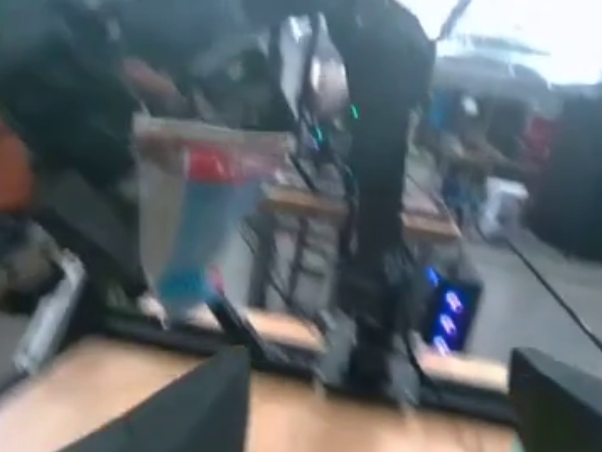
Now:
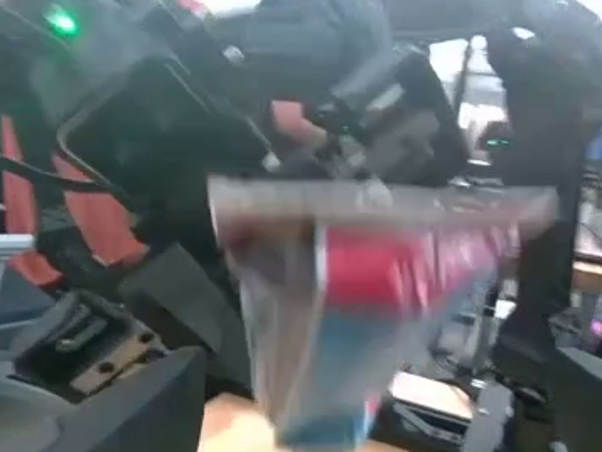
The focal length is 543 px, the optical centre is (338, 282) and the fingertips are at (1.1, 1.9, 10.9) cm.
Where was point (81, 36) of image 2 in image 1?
out of view
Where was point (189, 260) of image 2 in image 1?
[85, 185]
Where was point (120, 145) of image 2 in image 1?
[28, 97]
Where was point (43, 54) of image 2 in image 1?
out of view
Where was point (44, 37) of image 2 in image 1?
out of view
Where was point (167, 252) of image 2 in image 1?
[68, 176]
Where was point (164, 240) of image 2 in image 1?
[63, 168]
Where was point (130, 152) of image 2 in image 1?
[36, 102]
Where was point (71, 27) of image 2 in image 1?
out of view
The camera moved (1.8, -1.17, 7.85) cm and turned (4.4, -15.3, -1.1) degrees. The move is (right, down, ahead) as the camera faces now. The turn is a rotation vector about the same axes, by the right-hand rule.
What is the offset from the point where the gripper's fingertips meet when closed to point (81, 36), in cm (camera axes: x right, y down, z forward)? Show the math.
In image 1: out of view, so can't triangulate
Depth: about 21.5 cm
Right of the camera: about -10.3 cm
Down from the camera: about -9.9 cm
Offset = (right, down, depth) - fingertips = (-10.3, -9.9, 21.5) - (1.1, 1.9, 10.9) = (-11.4, -11.8, 10.6) cm
Between the fingers? no
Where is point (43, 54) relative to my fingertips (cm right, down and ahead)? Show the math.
In image 1: out of view, so can't triangulate
Depth: about 21.1 cm
Right of the camera: about -11.6 cm
Down from the camera: about -9.0 cm
Offset = (right, down, depth) - fingertips = (-11.6, -9.0, 21.1) - (1.1, 1.9, 10.9) = (-12.7, -10.9, 10.2) cm
Between the fingers? no
